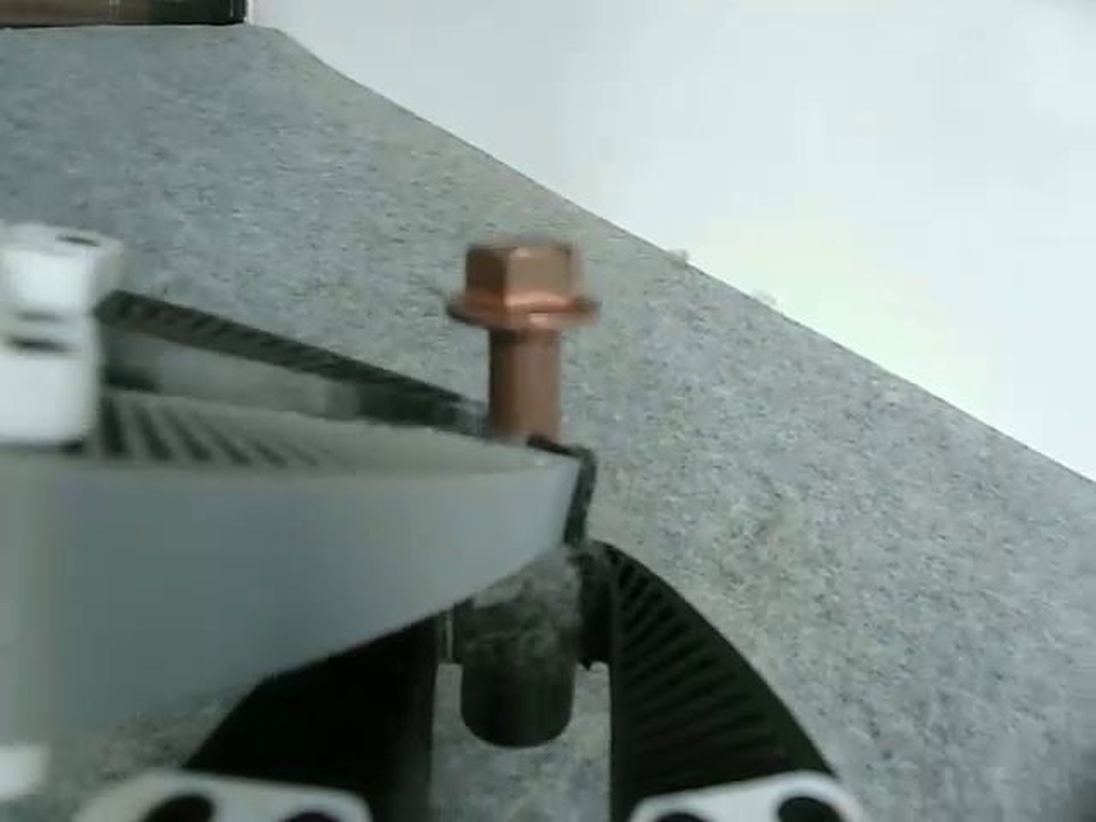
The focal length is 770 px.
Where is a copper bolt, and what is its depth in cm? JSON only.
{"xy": [523, 295], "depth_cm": 10.3}
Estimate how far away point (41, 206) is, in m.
0.380
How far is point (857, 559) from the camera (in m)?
0.311
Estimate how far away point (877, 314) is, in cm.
44.6
